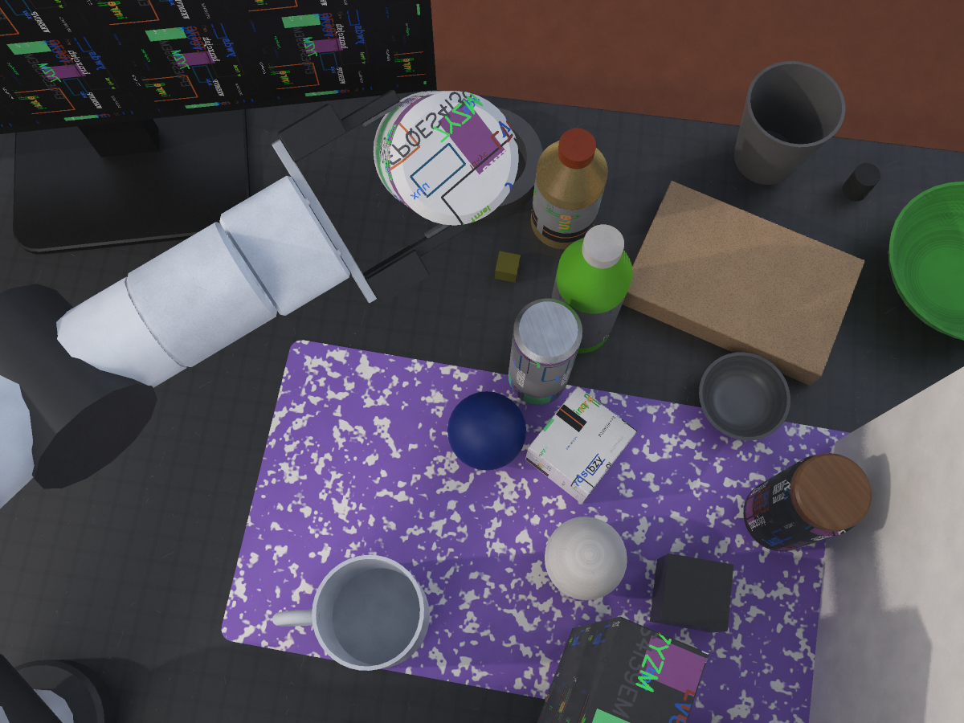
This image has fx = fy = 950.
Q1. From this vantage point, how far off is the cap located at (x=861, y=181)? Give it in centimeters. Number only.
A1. 88.0

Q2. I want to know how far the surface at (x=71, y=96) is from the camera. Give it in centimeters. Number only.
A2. 79.4

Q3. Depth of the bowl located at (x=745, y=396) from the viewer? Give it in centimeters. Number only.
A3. 84.6

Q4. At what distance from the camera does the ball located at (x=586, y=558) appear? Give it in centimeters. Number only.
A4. 74.3

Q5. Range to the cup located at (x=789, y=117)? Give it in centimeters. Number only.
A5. 90.2

